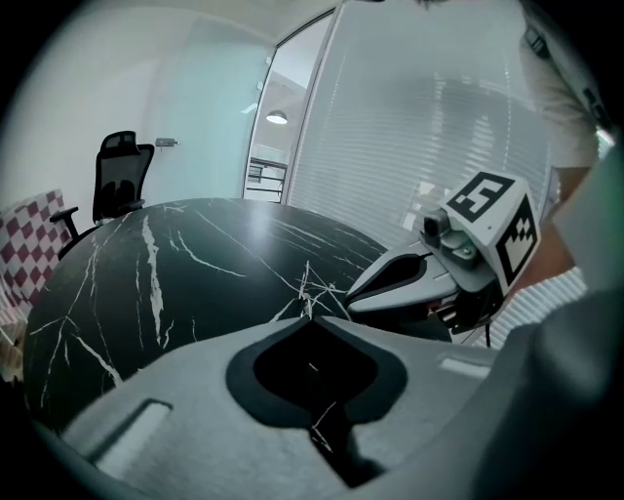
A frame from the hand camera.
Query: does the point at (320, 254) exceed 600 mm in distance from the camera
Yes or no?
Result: No.
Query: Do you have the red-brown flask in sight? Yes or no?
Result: No.
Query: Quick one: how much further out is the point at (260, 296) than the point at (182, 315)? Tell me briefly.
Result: Just about 58 mm.
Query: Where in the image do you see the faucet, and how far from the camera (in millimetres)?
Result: This image doesn't seem to have a faucet in it.
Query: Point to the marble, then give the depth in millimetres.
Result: (175, 255), 190 mm
